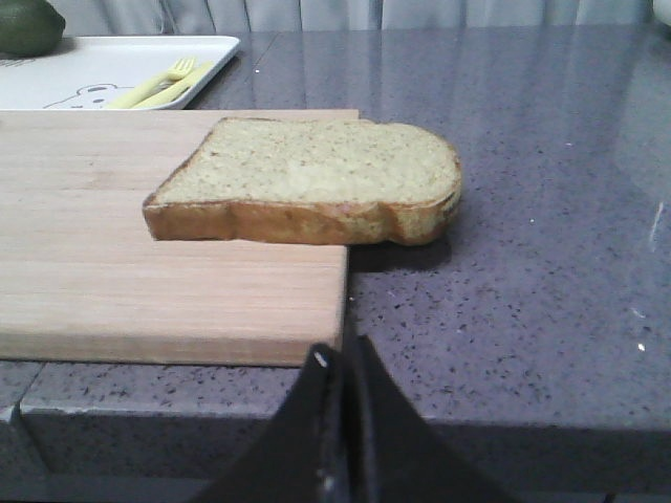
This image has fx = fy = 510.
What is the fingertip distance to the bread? The fingertips are 14.3 cm from the bread.
